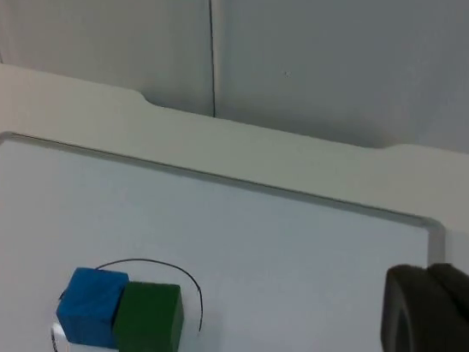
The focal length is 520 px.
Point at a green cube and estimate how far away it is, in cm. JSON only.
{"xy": [148, 322], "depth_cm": 43.3}
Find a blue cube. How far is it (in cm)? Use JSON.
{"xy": [87, 308], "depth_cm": 44.5}
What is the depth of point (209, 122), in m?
0.742
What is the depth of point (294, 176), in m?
0.646
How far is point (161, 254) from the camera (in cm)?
55.3
